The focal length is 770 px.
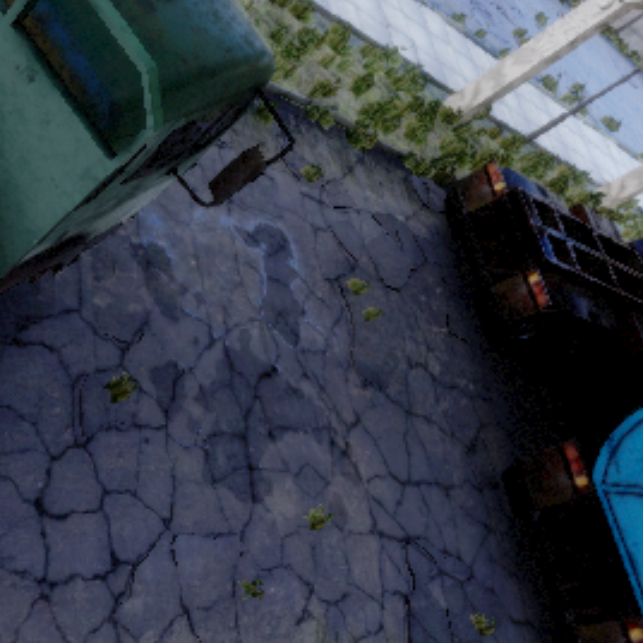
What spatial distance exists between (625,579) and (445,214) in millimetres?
6766

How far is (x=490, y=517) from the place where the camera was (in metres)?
11.1

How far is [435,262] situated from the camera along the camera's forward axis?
13.1 meters

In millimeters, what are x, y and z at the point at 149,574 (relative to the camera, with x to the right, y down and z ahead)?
(-1514, 2121, 6786)

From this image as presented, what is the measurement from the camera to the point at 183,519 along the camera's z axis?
7.32 meters

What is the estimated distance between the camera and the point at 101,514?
6700 mm

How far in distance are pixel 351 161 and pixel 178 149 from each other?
294 inches

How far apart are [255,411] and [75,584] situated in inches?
111

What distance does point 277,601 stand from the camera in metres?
7.67

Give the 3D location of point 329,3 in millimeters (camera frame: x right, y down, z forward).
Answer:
(116, -6381, 14695)

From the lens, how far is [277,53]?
38.4 feet

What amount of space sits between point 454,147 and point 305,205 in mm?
5454

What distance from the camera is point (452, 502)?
10614 mm

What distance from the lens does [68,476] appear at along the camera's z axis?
6.59 m

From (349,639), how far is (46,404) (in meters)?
3.95

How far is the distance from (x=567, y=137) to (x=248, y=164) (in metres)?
19.7

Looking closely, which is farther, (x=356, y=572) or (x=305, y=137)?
(x=305, y=137)

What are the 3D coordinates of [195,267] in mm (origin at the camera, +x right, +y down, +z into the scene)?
(-1501, -668, 8783)

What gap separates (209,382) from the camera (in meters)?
8.24
